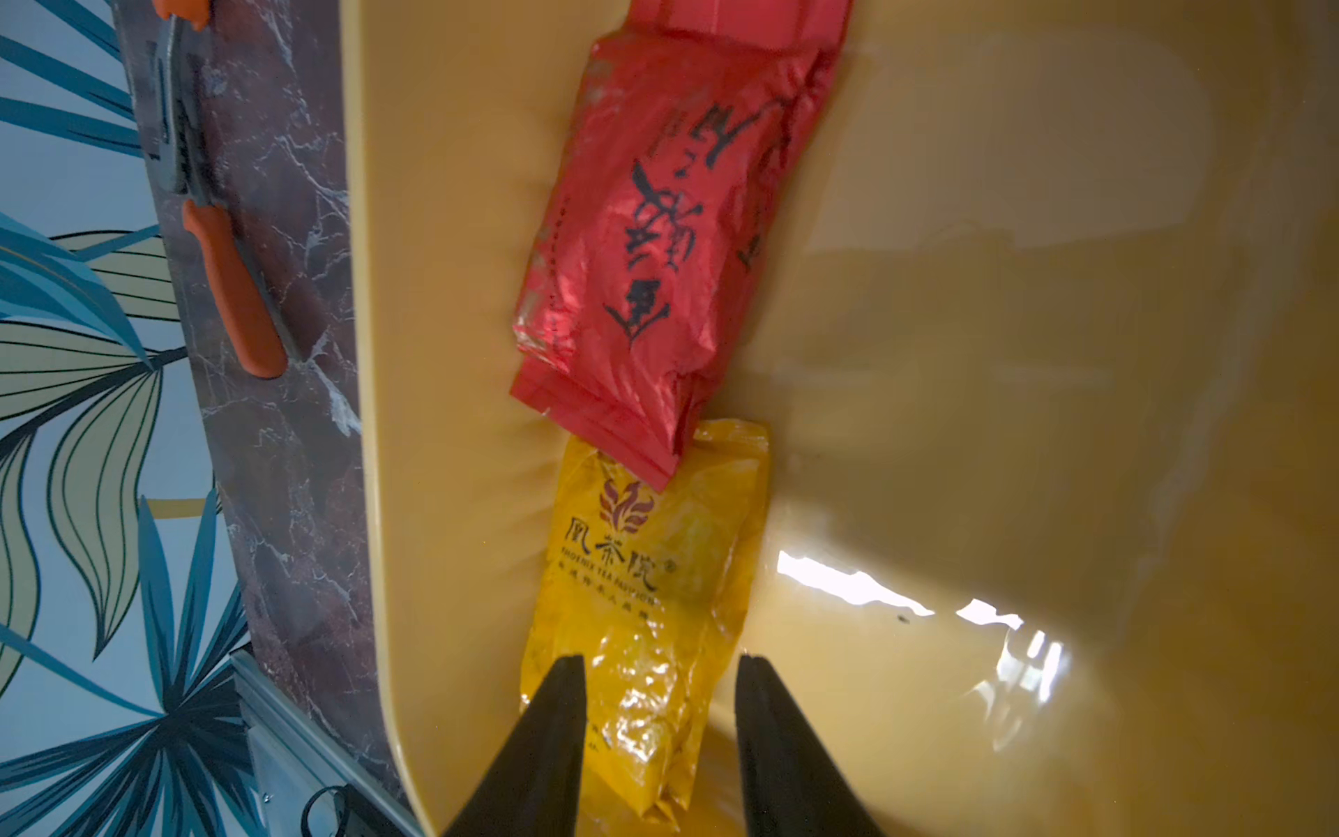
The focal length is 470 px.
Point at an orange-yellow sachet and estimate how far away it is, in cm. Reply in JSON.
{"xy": [653, 579], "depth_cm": 11.3}
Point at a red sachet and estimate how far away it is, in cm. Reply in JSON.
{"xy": [653, 253], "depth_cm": 9.6}
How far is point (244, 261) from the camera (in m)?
0.27
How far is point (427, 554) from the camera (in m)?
0.13
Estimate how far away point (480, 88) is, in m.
0.10
